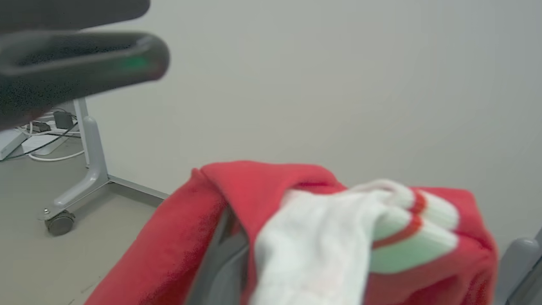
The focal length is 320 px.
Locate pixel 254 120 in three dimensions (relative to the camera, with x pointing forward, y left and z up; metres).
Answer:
(0.620, 0.034, 0.063)

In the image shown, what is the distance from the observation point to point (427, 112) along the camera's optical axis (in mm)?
507

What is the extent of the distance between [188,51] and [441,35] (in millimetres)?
425

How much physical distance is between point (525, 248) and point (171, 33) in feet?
2.43

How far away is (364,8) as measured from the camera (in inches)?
18.93

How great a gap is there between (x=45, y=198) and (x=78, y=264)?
0.30m

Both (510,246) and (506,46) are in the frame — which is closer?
(506,46)

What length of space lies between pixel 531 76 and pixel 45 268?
948 mm

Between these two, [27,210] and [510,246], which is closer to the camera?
[510,246]

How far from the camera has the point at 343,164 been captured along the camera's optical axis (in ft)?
1.94

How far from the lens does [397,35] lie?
1.575 feet

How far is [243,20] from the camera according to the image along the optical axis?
55.0 cm

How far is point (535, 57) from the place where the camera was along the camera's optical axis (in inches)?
17.03

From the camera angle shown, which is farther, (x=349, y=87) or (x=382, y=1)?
(x=349, y=87)

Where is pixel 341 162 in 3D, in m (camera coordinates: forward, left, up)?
(0.592, -0.129, -0.019)

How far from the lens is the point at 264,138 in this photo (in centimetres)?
62.7

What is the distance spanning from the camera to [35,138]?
3.624ft
